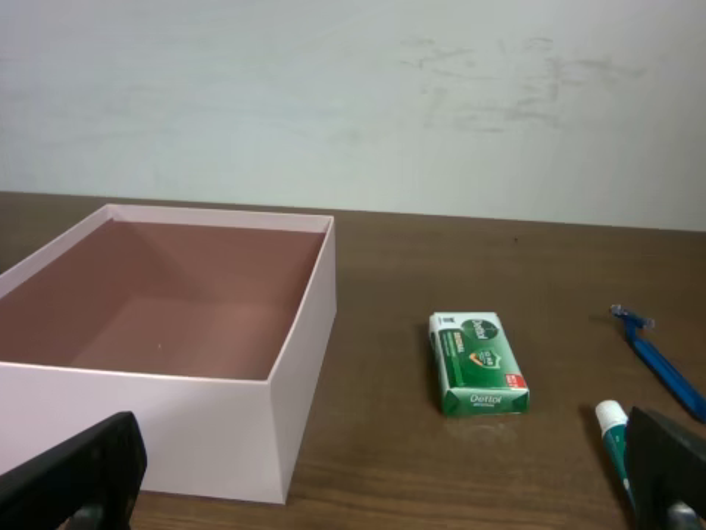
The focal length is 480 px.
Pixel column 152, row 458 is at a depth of two hundred fifty-four millimetres.
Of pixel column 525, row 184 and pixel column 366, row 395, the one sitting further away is pixel column 525, row 184.
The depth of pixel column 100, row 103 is six hundred thirteen millimetres.
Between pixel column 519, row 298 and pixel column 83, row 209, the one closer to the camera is pixel column 519, row 298.
